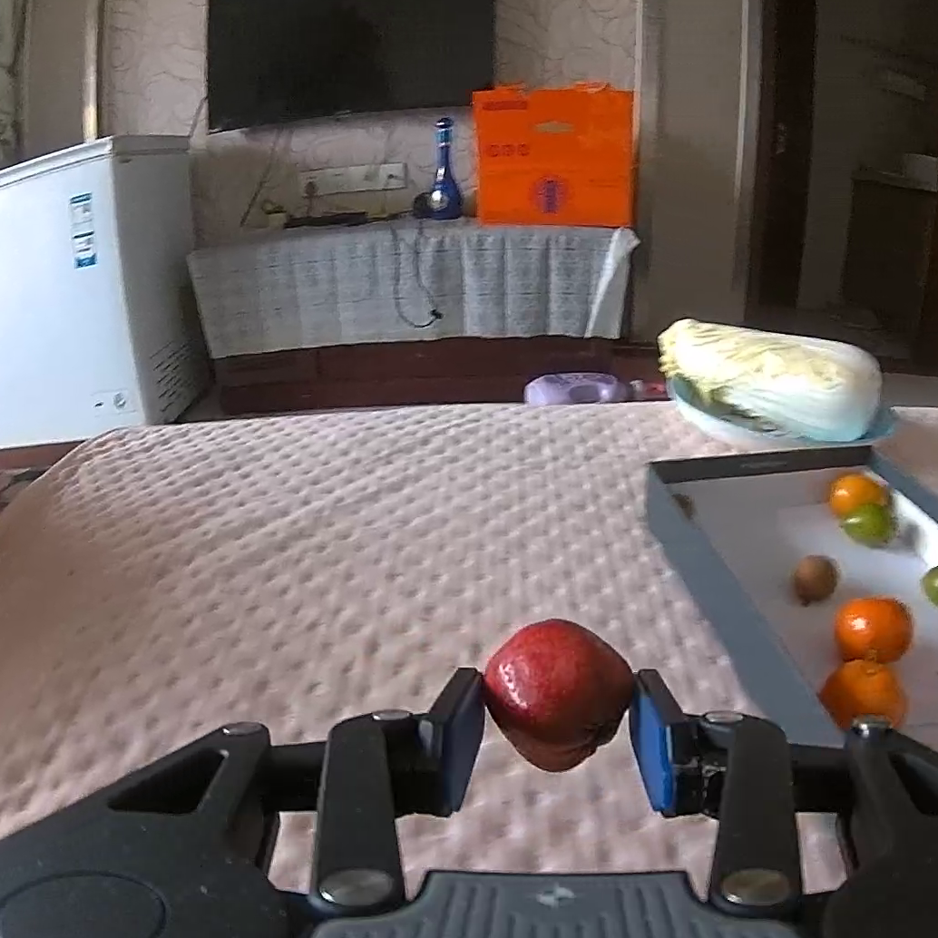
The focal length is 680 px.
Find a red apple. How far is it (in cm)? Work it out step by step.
Location: (557, 685)
Edge pixels: (514, 635), (603, 744)
Size in the image = √((603 − 514)² + (744 − 635)²) = 141 px
Actual size ≈ 3.1 cm
Distance = focal length × actual size ÷ size in the image = 680 × 3.1 ÷ 141 = 15.0 cm
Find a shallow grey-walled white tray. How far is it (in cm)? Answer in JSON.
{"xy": [733, 525], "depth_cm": 42.0}
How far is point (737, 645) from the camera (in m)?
0.307
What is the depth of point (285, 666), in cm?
30.8
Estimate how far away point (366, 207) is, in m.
1.951
